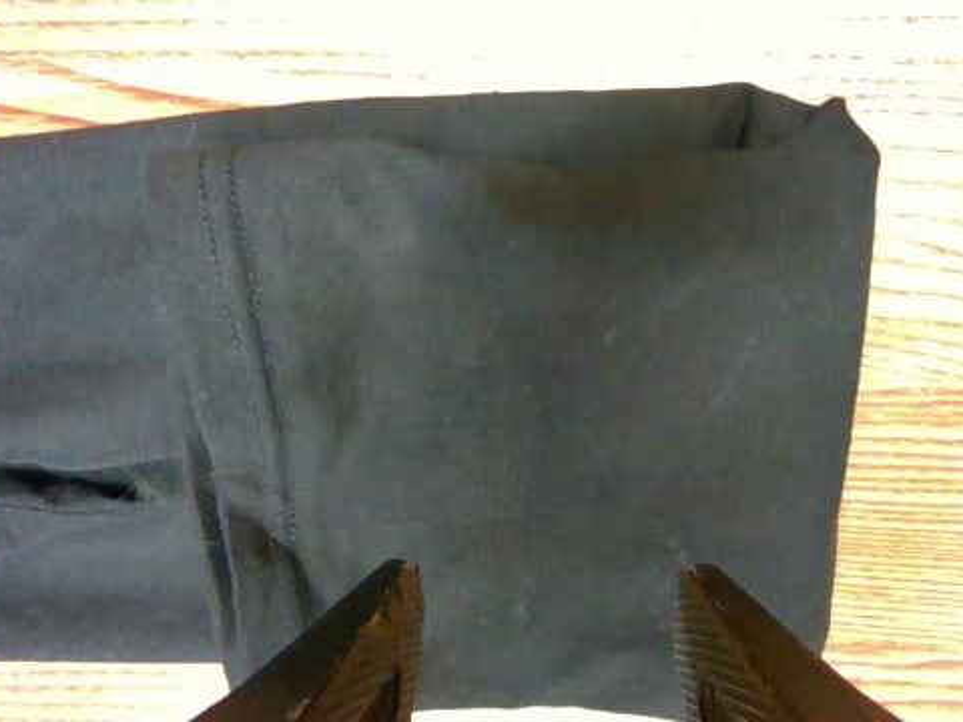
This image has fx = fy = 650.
**Question:** Compute the distance from the fingertips to the cloth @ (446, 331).
[A] 0.200 m
[B] 0.113 m
**Answer:** B

